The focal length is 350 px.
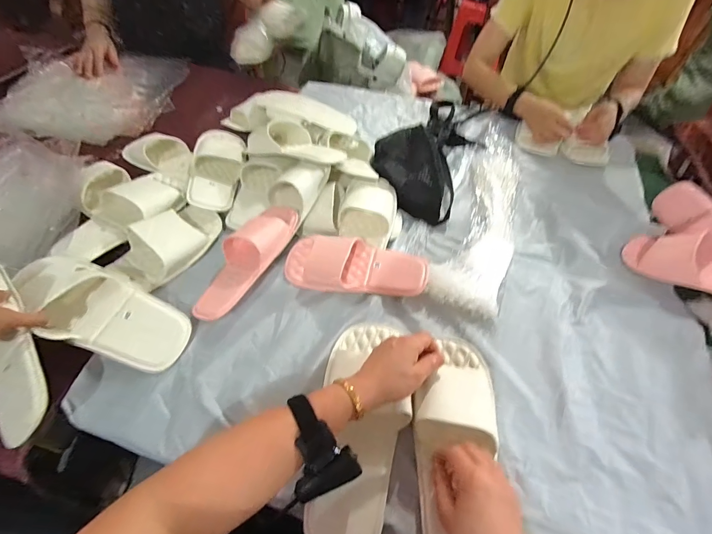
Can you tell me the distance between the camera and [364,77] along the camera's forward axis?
1.155m

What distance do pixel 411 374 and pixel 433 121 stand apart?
27.46 inches

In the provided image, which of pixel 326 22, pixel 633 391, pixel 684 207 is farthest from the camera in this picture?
pixel 326 22

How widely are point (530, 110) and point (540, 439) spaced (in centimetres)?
73.6

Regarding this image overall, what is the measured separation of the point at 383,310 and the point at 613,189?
0.627 meters

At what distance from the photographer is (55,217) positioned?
0.616m

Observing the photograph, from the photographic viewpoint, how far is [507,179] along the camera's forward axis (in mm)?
722

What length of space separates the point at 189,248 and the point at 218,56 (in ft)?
3.002

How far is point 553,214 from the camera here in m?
0.712

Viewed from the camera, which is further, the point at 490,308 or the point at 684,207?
the point at 684,207

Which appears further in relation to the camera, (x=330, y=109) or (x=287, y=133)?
(x=330, y=109)

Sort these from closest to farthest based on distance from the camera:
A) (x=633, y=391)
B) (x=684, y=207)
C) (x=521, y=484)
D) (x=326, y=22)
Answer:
1. (x=521, y=484)
2. (x=633, y=391)
3. (x=684, y=207)
4. (x=326, y=22)

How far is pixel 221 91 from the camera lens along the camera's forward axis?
1.011 metres

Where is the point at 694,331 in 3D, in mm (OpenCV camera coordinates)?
(533, 102, 554)

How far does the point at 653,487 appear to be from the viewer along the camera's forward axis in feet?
1.408

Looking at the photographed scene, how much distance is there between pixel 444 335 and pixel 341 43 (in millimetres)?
1122

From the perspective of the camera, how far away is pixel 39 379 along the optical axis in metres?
0.429

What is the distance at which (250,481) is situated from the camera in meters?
0.327

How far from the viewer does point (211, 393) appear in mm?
478

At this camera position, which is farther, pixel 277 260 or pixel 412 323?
pixel 277 260

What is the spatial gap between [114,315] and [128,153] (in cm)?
42.7

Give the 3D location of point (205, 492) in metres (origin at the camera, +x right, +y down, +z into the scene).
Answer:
(-0.130, 0.194, 0.303)

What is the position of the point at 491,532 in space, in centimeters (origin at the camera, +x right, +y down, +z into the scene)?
(12.4, 24.3, 32.2)
